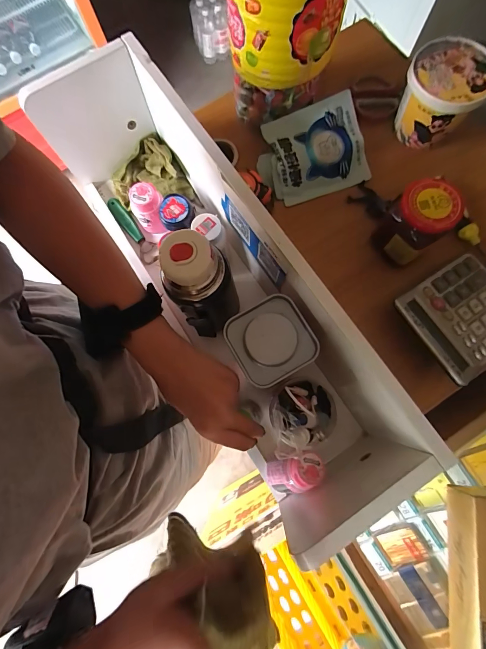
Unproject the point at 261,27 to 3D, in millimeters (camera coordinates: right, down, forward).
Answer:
(21, -337, 366)

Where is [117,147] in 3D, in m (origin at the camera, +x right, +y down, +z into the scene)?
(-0.197, -0.277, 0.505)

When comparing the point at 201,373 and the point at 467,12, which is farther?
the point at 467,12

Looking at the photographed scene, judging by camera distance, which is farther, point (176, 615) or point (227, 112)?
point (227, 112)

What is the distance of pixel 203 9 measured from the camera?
1313 millimetres

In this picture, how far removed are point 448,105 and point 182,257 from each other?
41.3cm

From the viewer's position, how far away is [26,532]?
18.3 centimetres

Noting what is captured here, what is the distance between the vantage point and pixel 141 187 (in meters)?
0.452

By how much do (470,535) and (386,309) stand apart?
0.880 feet

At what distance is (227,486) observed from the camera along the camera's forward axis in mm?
1156

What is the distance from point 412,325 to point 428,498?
0.346m

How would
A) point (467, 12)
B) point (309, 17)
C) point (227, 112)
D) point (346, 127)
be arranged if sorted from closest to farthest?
point (309, 17), point (346, 127), point (227, 112), point (467, 12)

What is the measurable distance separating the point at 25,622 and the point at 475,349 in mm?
552

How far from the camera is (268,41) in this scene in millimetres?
376

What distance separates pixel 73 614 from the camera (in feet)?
0.881

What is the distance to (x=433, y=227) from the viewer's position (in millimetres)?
375

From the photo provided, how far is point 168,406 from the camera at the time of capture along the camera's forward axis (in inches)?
17.11

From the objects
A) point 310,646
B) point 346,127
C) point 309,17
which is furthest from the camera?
point 310,646

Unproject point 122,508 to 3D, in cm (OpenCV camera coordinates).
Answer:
(-12.1, 18.3, 32.1)

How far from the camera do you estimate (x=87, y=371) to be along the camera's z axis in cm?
31.5

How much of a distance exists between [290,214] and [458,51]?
296mm

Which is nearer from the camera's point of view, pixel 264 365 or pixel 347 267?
pixel 264 365

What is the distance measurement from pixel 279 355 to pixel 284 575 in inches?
25.68
